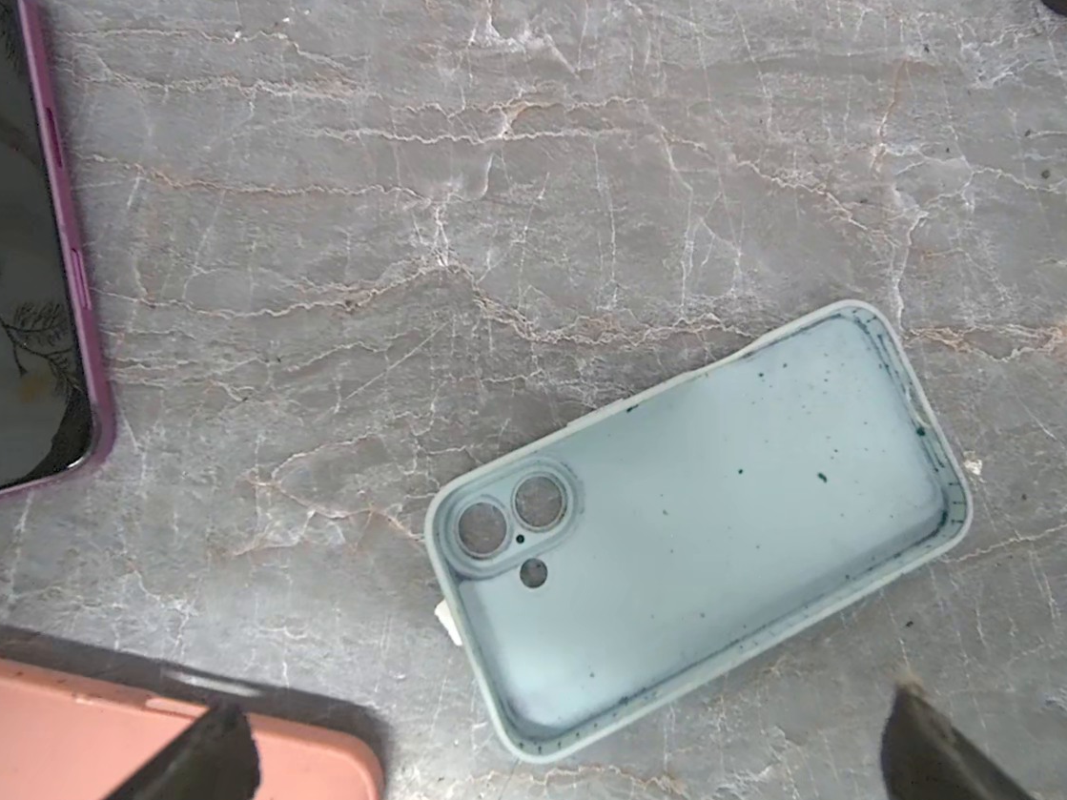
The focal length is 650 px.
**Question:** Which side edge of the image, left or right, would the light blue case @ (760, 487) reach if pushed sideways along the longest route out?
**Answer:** left

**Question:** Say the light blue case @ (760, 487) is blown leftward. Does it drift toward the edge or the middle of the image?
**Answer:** the middle

